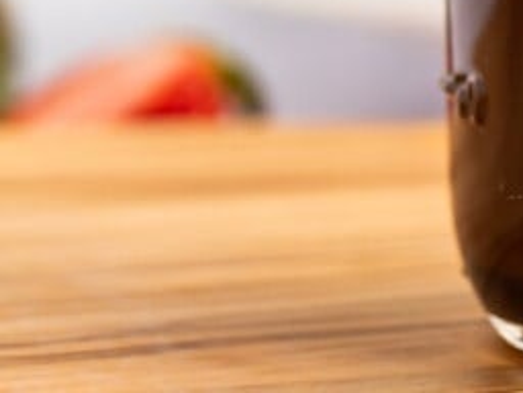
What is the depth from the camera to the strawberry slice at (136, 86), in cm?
81.5
